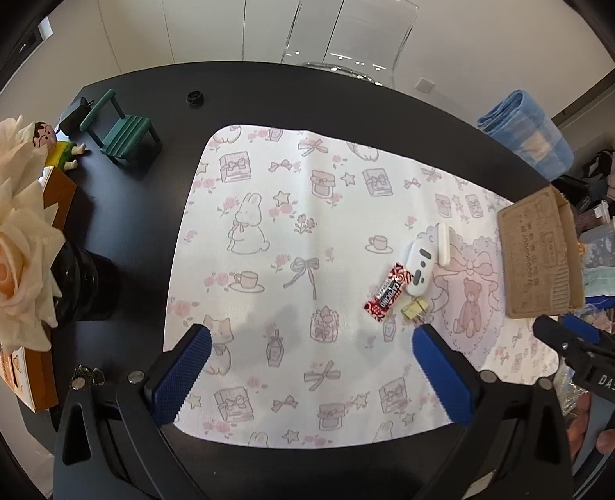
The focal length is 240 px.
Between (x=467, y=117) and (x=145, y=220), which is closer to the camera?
(x=145, y=220)

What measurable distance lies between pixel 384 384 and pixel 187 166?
0.353m

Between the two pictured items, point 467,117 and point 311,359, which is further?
point 467,117

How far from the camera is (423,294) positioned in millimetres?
272

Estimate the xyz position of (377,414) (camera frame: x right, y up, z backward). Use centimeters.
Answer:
(8.3, -19.5, -22.8)

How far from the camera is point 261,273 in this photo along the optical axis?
0.807ft

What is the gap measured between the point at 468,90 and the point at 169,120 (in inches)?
56.35

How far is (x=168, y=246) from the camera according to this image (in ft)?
0.770

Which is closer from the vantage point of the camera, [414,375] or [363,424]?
[363,424]

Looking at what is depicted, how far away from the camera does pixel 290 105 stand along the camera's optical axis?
308mm

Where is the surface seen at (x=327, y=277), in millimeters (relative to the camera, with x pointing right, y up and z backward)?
(21, -30, -257)

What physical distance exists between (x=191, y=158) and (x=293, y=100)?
0.171m

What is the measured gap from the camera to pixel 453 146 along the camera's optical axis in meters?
0.355

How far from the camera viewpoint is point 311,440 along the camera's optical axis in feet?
0.686

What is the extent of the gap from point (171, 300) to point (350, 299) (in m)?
0.193

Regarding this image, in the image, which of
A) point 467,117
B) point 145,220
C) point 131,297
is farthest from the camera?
point 467,117

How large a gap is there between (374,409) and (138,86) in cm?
62.4

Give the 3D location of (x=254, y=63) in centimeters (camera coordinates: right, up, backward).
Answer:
(-9.5, 33.2, -32.6)

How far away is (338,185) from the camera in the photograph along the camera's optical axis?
0.940 feet

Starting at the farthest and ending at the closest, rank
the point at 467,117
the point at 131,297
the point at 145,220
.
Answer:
1. the point at 467,117
2. the point at 145,220
3. the point at 131,297

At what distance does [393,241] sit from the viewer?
28.2 centimetres

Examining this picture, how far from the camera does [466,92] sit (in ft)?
2.973

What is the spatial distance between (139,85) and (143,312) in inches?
15.75
